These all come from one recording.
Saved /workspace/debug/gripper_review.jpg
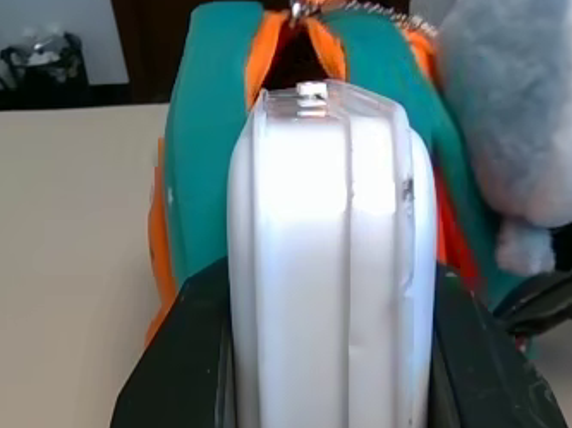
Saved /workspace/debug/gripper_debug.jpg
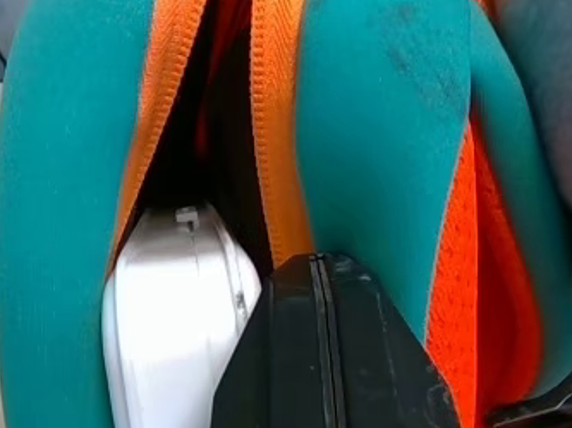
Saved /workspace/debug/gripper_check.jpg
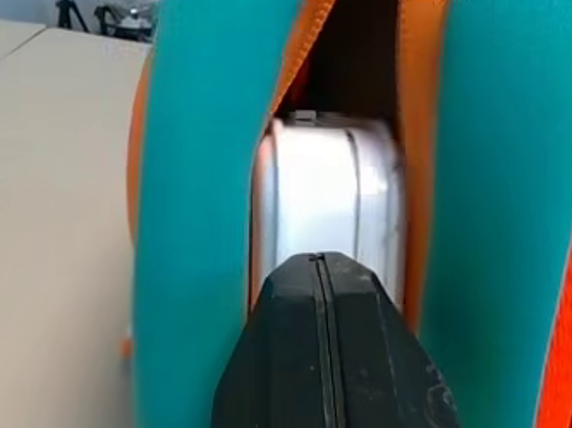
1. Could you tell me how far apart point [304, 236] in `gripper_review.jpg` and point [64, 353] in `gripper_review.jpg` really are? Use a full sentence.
The real-world distance between point [304, 236] in `gripper_review.jpg` and point [64, 353] in `gripper_review.jpg` is approximately 40.3 centimetres.
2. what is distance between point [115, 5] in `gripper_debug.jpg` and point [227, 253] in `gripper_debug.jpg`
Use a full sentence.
The direct distance between point [115, 5] in `gripper_debug.jpg` and point [227, 253] in `gripper_debug.jpg` works out to 4.5 centimetres.
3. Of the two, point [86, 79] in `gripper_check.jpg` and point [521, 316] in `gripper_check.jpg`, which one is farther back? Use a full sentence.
Of point [86, 79] in `gripper_check.jpg` and point [521, 316] in `gripper_check.jpg`, the more remote from the camera is point [86, 79] in `gripper_check.jpg`.
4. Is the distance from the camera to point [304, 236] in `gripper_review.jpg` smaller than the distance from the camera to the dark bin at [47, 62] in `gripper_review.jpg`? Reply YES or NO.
YES.
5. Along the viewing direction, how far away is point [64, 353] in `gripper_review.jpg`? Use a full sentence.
Looking through the camera, point [64, 353] in `gripper_review.jpg` is about 45.0 centimetres away.
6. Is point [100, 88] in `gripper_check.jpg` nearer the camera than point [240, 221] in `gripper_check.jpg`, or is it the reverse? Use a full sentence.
Checking point [100, 88] in `gripper_check.jpg` against point [240, 221] in `gripper_check.jpg`, the one with less depth is point [240, 221] in `gripper_check.jpg`.
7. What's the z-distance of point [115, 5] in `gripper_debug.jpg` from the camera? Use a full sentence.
Relative to the camera, point [115, 5] in `gripper_debug.jpg` sits at a depth of 11.3 centimetres.
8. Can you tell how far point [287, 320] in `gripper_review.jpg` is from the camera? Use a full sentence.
Looking through the camera, point [287, 320] in `gripper_review.jpg` is about 8.8 centimetres away.
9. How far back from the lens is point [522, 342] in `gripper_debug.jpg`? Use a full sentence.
The camera sees point [522, 342] in `gripper_debug.jpg` at a depth of 15.4 centimetres.
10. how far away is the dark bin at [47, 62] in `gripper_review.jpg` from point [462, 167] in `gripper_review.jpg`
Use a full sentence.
Point [462, 167] in `gripper_review.jpg` and the dark bin at [47, 62] in `gripper_review.jpg` sit about 227.9 centimetres from each other.
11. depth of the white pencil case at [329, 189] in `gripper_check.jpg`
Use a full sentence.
From the lens, the white pencil case at [329, 189] in `gripper_check.jpg` is about 10.9 centimetres away.
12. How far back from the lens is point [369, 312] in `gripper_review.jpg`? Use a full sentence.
Point [369, 312] in `gripper_review.jpg` has a depth from the camera of 8.8 centimetres.
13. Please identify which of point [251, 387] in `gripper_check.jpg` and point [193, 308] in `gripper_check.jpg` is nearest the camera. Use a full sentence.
For point [251, 387] in `gripper_check.jpg` versus point [193, 308] in `gripper_check.jpg`, closer to the camera is point [251, 387] in `gripper_check.jpg`.
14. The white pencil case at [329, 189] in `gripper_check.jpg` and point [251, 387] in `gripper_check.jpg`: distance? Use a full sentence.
Going straight from the white pencil case at [329, 189] in `gripper_check.jpg` to point [251, 387] in `gripper_check.jpg` covers 4.0 centimetres.
